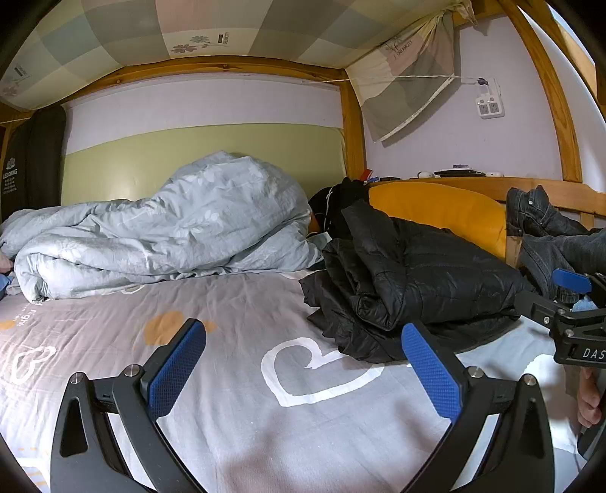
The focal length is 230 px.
Distance from the white heart near (314, 374) to the bed sheet near (235, 303)?
~24.5 centimeters
I want the one farther from the camera, the pale blue quilt near (171, 224) or the white heart near (314, 374).
The pale blue quilt is deeper.
Is the spot at (247, 283) at a shallower depth than the bed sheet near (235, 303)? Return a boolean.
False
